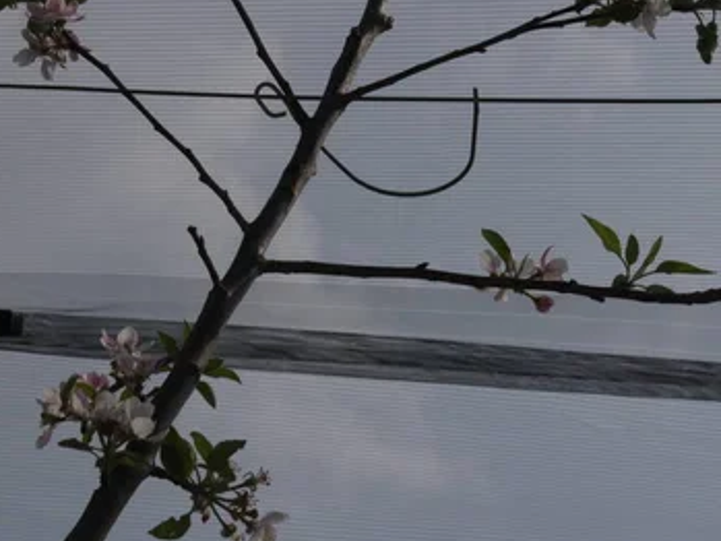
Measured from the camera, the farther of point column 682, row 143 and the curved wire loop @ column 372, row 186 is point column 682, row 143.
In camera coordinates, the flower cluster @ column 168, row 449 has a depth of 1.6 meters.
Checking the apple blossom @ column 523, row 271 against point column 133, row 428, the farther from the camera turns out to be the apple blossom @ column 523, row 271.
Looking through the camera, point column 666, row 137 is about 2.3 meters away.
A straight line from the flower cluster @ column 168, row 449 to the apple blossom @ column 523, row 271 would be 0.3 meters long.
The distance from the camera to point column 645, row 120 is 2.2 meters.
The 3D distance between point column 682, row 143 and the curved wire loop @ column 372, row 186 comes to 0.6 meters.
